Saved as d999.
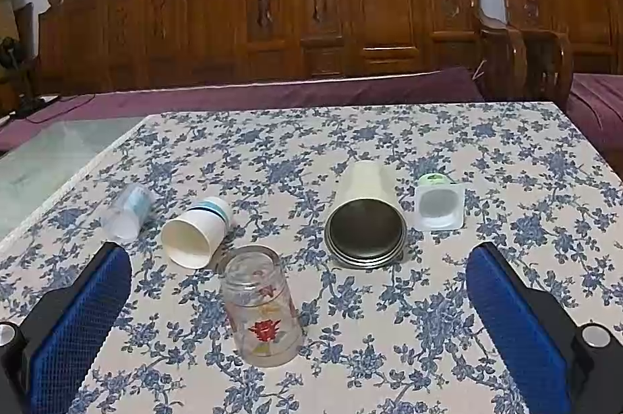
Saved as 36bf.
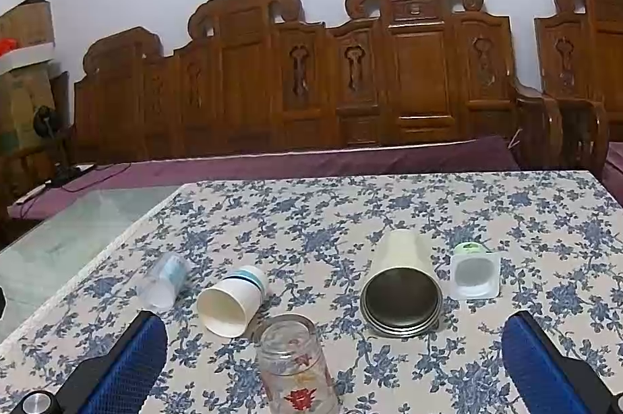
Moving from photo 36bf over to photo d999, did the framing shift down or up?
Down
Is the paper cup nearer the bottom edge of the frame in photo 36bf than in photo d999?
Yes
